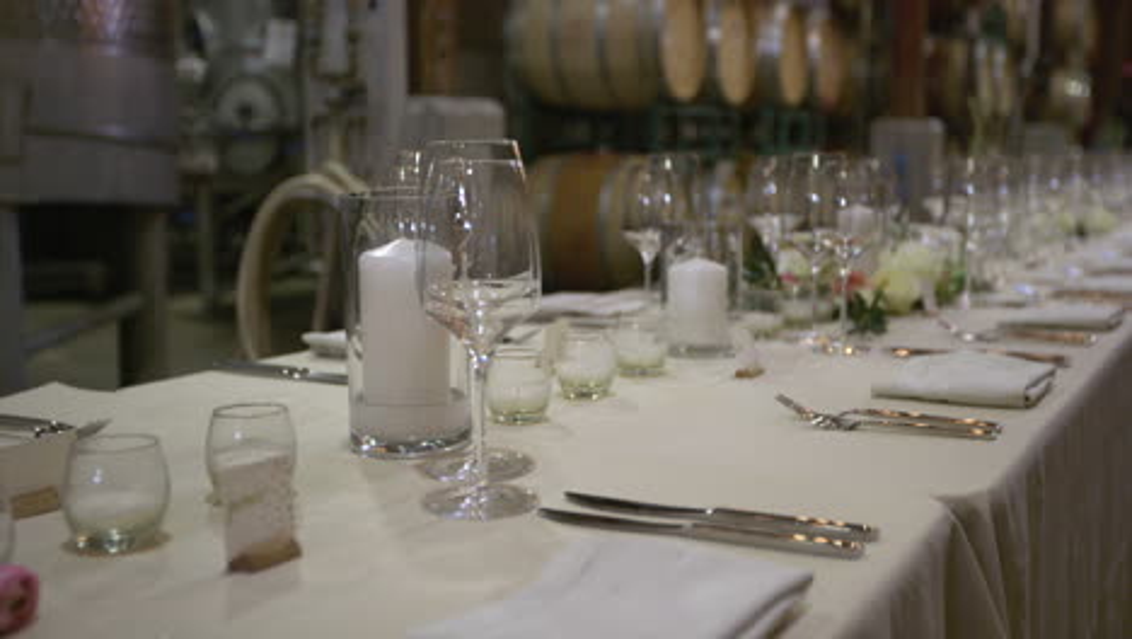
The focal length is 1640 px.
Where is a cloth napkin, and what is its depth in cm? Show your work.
Pixel: (968, 381)
Edges: (876, 381), (1050, 381)
Size in pixels = 1050 − 876 = 174 px
Actual size ≈ 13.8 cm
Distance = focal length × actual size / size in pixels = 1640 × 13.8 / 174 = 130.1 cm
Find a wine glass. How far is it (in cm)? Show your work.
Pixel: (480, 286)
Edges: (475, 141), (480, 519)
Size in pixels = √((480 − 475)² + (519 − 141)²) = 378 px
Actual size ≈ 24.1 cm
Distance = focal length × actual size / size in pixels = 1640 × 24.1 / 378 = 104.6 cm
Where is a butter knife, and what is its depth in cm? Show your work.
Pixel: (714, 533)
Edges: (540, 514), (862, 550)
Size in pixels = √((862 − 540)² + (550 − 514)²) = 324 px
Actual size ≈ 18.7 cm
Distance = focal length × actual size / size in pixels = 1640 × 18.7 / 324 = 94.7 cm
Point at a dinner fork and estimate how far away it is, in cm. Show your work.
Pixel: (886, 422)
Edges: (775, 398), (997, 436)
Size in pixels = √((997 − 775)² + (436 − 398)²) = 225 px
Actual size ≈ 16.6 cm
Distance = focal length × actual size / size in pixels = 1640 × 16.6 / 225 = 121.0 cm
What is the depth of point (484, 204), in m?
1.05
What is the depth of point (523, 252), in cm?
105.5
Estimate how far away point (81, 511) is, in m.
0.94
